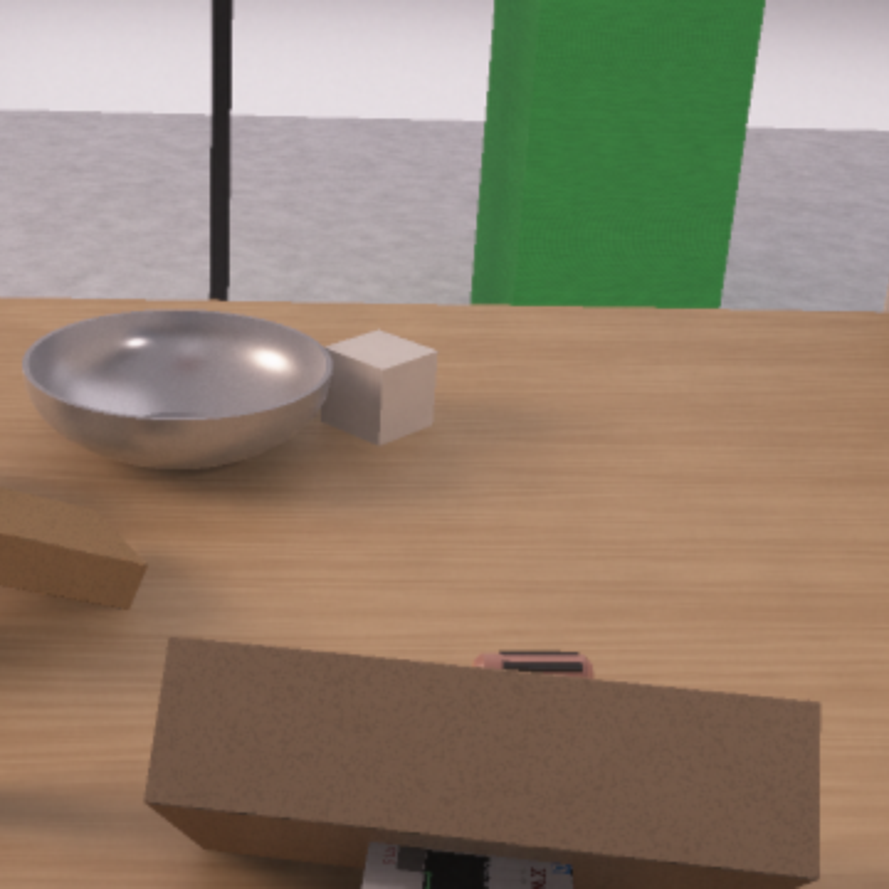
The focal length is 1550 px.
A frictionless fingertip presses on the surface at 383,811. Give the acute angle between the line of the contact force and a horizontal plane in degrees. 44
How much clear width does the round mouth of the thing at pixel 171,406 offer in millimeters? 154
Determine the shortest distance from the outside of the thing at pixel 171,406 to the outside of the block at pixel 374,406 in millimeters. 5
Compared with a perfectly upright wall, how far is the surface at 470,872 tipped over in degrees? 90
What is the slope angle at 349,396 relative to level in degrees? 90
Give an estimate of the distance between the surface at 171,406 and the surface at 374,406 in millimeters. 115
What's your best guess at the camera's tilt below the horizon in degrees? 24
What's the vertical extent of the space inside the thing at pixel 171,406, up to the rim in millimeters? 45
